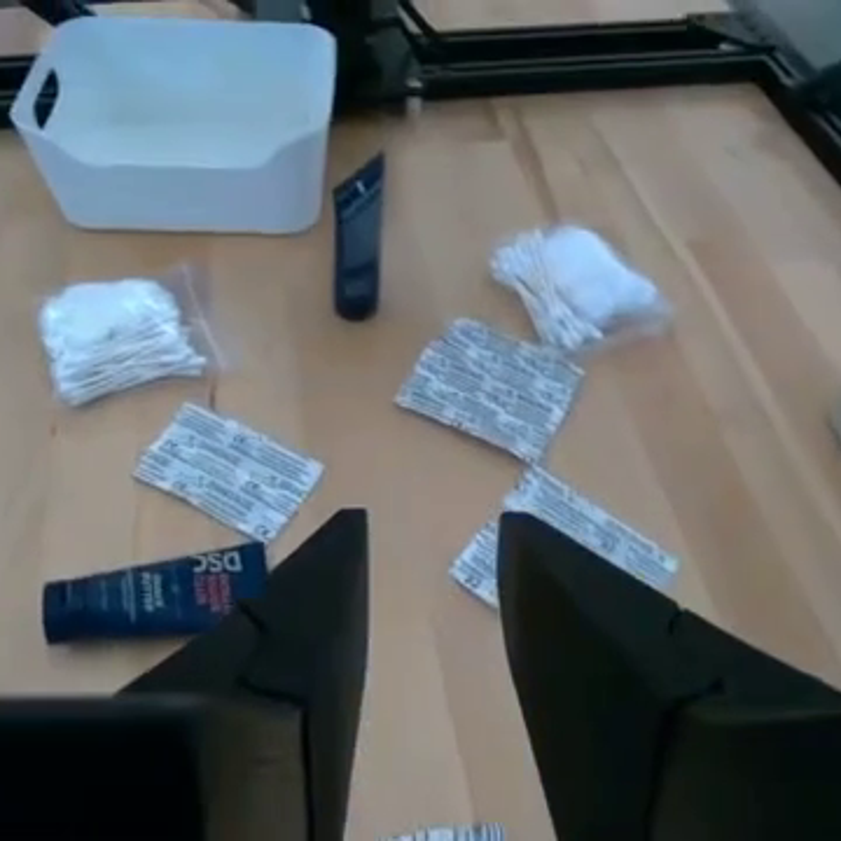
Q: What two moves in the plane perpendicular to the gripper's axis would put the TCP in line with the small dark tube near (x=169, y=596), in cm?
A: It's 10.3 centimetres left and 14.4 centimetres down.
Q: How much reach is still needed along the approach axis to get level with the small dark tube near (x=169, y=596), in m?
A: Close to 0.203 metres.
